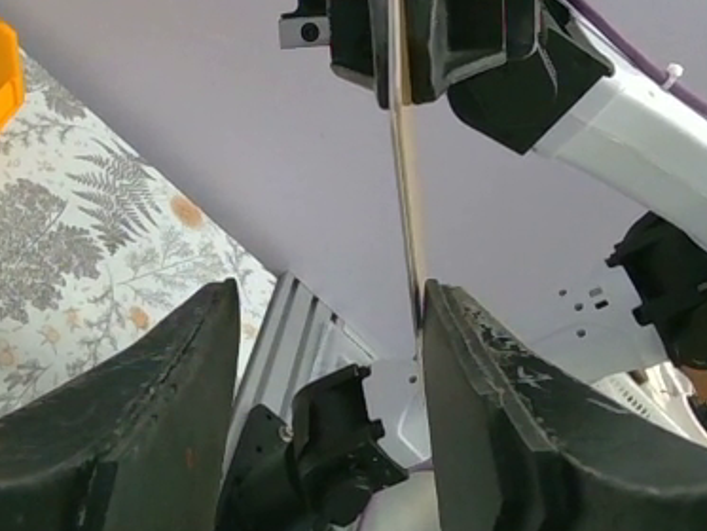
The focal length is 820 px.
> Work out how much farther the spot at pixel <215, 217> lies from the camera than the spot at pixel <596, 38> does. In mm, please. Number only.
497
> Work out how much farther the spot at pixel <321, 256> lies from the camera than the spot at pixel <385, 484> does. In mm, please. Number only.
326
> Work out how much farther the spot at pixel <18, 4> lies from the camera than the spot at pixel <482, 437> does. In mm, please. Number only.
699
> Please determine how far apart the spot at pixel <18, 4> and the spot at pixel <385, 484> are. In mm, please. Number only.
581
